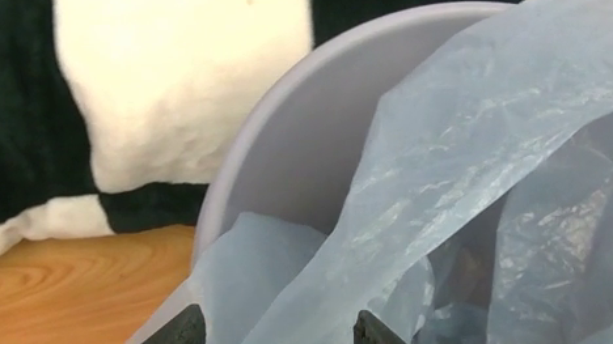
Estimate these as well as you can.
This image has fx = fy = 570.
In comparison with the trash bag at pixel 574,237, is the pillow at pixel 84,43 positioned left or right in the photo?
Left

To reach the trash bag at pixel 574,237 in this image, which way should the pillow at pixel 84,43 go vertically?
Down

